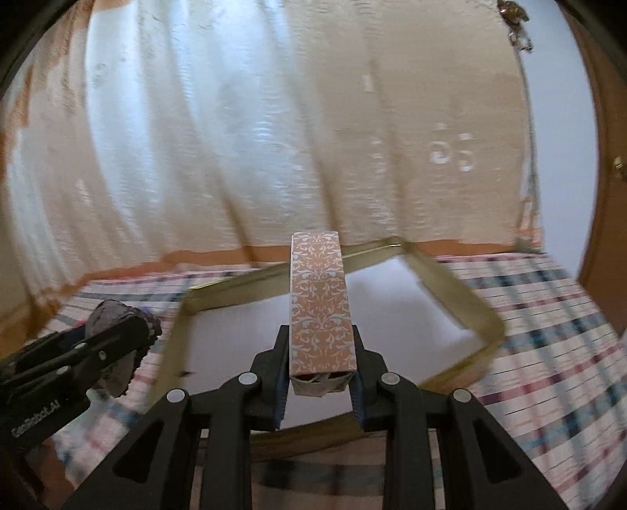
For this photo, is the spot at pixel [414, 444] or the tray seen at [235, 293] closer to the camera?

the spot at pixel [414, 444]

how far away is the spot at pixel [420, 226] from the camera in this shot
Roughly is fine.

0.32 metres

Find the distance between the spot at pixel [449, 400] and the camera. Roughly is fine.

0.06 metres

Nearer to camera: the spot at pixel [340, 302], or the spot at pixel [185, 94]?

the spot at pixel [340, 302]

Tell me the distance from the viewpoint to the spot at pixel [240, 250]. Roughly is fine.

0.39 metres

